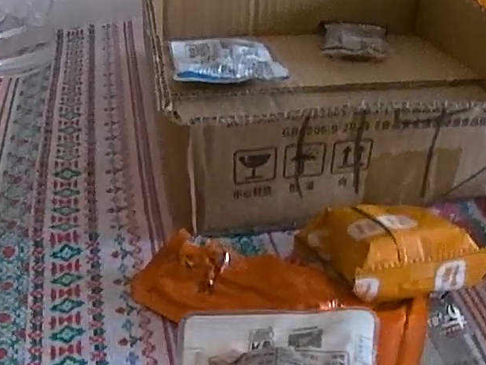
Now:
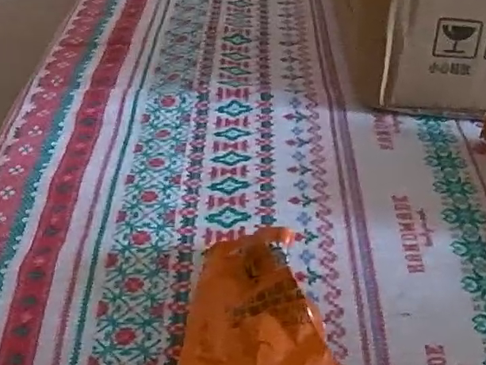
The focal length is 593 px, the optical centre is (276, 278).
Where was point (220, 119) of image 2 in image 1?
[54, 265]
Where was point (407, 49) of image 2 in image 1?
[209, 184]
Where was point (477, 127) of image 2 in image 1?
[289, 236]
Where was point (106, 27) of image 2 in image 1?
out of view
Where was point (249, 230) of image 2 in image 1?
out of view
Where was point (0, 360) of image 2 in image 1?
out of view
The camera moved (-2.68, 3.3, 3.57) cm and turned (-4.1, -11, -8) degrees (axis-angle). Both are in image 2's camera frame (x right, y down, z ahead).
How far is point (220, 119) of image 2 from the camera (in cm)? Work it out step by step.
In image 1: (54, 265)
Lens distortion: too large to triangulate
Depth ≈ 26.1 cm
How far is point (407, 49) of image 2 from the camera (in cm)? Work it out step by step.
In image 1: (209, 184)
Lens distortion: too large to triangulate
Depth ≈ 23.2 cm
